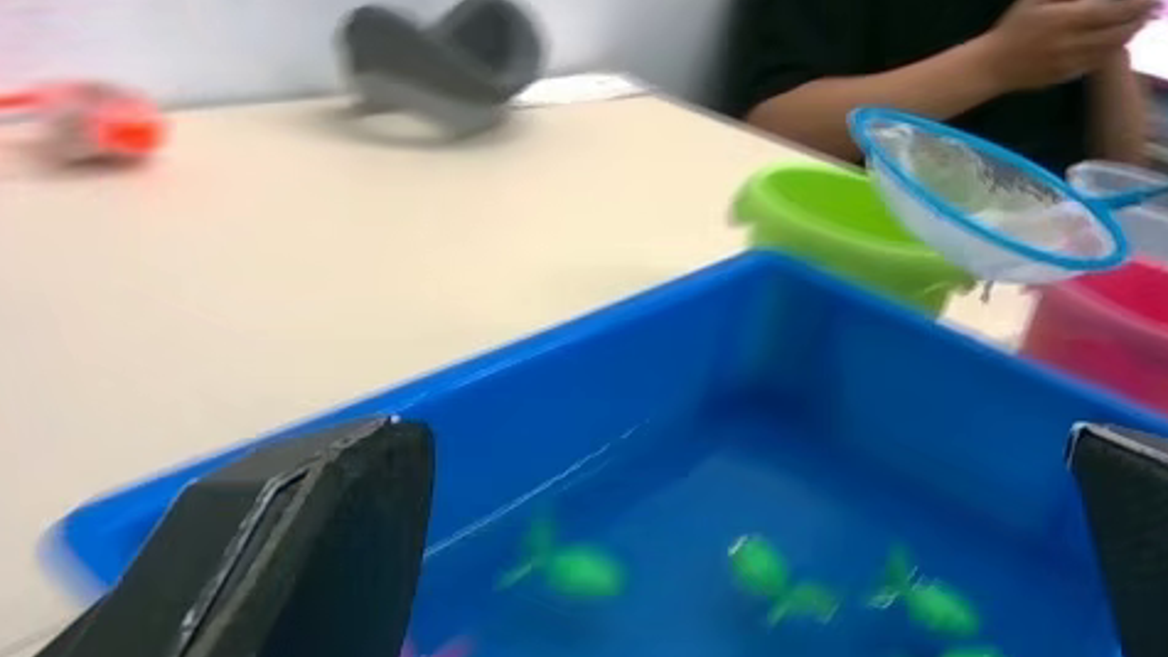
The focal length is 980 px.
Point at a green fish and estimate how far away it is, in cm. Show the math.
Pixel: (584, 572)
Edges: (524, 554), (601, 599)
Span in pixels = √((601 - 524)² + (599 - 554)²) = 89 px
True span ≈ 2.9 cm
Distance = focal length · true span / span in pixels = 980 · 2.9 / 89 = 31.9 cm
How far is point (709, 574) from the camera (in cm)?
32.0
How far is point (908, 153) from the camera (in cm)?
43.5
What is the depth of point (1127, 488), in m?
0.09
